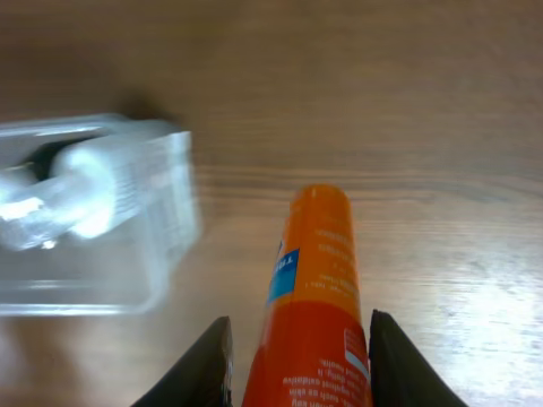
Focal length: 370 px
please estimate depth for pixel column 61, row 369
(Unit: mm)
436 mm

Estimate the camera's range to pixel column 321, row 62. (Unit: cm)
27 cm

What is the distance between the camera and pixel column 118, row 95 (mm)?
314 mm

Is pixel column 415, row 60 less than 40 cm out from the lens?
yep

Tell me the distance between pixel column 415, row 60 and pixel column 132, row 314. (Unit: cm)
36 cm

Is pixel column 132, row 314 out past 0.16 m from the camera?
yep

